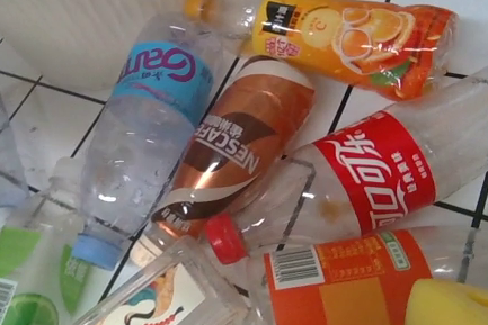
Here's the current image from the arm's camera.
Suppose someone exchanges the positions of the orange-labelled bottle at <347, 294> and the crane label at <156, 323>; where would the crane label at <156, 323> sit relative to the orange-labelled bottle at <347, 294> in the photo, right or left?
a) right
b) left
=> a)
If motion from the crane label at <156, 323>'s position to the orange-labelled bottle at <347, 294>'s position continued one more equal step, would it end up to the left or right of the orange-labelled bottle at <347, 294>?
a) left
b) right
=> b)
